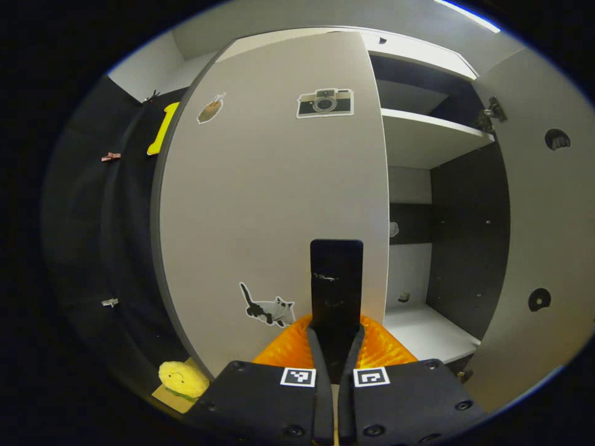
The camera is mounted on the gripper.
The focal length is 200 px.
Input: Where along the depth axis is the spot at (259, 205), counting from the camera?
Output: ~183 millimetres.
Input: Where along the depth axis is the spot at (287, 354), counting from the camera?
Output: ~85 millimetres.
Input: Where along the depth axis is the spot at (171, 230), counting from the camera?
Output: ~214 millimetres.
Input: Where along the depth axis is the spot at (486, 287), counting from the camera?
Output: ~221 millimetres.
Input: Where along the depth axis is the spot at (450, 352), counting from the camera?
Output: ~215 millimetres.
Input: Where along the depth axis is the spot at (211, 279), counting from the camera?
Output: ~201 millimetres.
